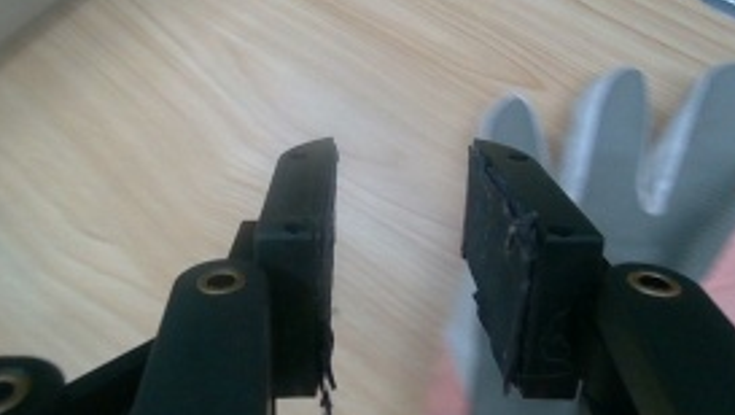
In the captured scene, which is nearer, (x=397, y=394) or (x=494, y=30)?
(x=397, y=394)

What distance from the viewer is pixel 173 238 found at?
0.216 m

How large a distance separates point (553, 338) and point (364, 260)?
13.4cm

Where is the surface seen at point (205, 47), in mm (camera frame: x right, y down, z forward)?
(-72, -71, 253)

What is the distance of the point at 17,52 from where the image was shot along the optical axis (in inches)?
10.11

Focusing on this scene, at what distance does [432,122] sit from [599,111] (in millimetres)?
62

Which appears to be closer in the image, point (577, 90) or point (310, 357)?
point (310, 357)

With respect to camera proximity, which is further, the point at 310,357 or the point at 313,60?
the point at 313,60

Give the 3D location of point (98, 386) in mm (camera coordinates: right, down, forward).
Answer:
(-29, 19, 64)

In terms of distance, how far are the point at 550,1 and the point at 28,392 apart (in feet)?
0.834

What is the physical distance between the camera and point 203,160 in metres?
0.229

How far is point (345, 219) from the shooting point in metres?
0.216

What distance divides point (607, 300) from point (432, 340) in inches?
5.17

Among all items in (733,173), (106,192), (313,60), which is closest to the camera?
(733,173)

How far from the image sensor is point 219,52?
25.2cm

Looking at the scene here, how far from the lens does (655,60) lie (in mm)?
240

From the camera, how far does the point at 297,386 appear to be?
81 mm

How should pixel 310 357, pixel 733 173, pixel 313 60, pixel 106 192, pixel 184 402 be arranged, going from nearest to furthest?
pixel 184 402
pixel 310 357
pixel 733 173
pixel 106 192
pixel 313 60

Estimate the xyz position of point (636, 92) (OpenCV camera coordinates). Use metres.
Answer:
(0.094, -0.040, 0.206)

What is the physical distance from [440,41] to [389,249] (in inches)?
3.82

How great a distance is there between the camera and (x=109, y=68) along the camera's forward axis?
251 millimetres

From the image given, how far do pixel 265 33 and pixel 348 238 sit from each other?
10.6 centimetres

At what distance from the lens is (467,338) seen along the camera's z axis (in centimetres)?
17.1
